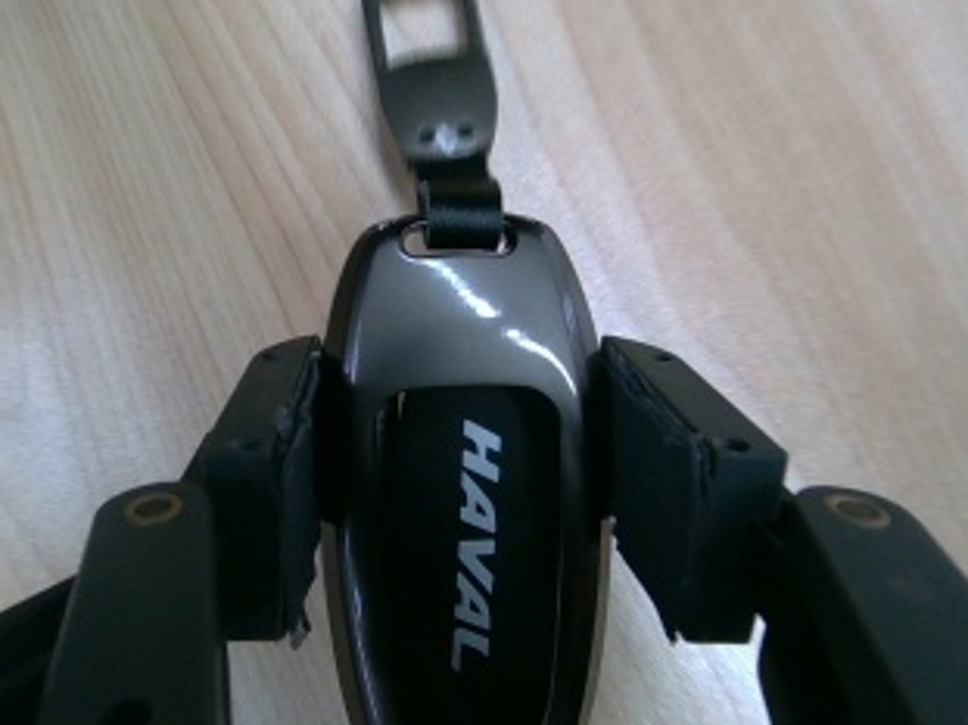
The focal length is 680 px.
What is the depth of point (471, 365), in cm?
7.8
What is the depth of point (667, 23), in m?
0.130
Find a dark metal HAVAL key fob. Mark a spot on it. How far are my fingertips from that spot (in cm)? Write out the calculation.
Where the fingertips would meet: pixel (457, 390), depth ≈ 11.2 cm
Dark metal HAVAL key fob: pixel (465, 546), depth ≈ 8.0 cm
Forward = object depth − fingertip depth = 8.0 − 11.2 = -3.2 cm
Right of the fingertips ≈ -0.1 cm
Down from the fingertips ≈ 1.7 cm
Total distance = √(forward² + right² + down²) = √((-3.2)² + (-0.1)² + 1.7²) = 3.6 cm
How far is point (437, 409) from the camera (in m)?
0.080
